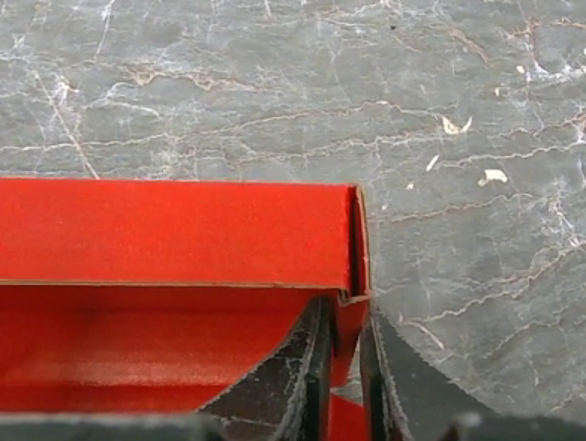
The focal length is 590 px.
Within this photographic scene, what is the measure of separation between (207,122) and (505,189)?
0.11 meters

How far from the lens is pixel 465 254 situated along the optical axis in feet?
0.64

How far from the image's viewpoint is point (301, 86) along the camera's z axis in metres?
0.22

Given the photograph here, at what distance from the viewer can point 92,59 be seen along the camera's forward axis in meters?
0.23

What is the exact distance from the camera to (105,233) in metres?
0.13

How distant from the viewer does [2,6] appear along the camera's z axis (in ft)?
0.79

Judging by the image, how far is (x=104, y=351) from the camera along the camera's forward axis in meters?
0.17

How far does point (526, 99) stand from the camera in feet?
0.72

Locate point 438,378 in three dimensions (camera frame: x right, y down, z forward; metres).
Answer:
(0.023, 0.025, 0.091)

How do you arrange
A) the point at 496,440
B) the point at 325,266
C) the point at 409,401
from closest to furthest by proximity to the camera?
1. the point at 496,440
2. the point at 409,401
3. the point at 325,266

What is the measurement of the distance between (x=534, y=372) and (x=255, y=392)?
122 millimetres

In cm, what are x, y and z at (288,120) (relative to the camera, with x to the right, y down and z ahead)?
(-0.1, -3.6, 21.7)

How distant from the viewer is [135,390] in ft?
0.56

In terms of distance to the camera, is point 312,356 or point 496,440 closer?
point 496,440

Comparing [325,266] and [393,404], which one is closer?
[393,404]

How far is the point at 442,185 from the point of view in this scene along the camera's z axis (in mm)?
205

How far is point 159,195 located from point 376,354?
60 millimetres

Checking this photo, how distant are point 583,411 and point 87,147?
18.7cm

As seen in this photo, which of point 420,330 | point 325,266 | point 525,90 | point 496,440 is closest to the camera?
point 496,440

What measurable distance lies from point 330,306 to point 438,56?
5.43 inches

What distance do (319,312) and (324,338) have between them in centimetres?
1.5

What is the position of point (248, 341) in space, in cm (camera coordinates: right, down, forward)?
(-1.3, 3.6, 17.5)

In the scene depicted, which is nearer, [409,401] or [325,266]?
[409,401]
